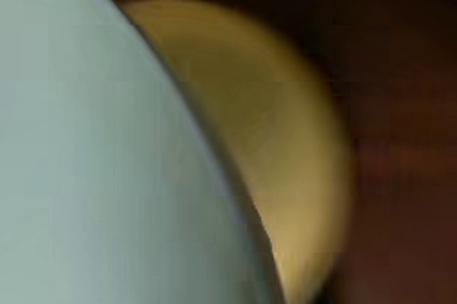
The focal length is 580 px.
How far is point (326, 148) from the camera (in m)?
0.285
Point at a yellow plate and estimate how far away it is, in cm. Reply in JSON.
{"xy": [249, 79], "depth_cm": 28.6}
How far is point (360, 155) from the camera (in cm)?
32.3
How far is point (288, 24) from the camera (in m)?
0.337
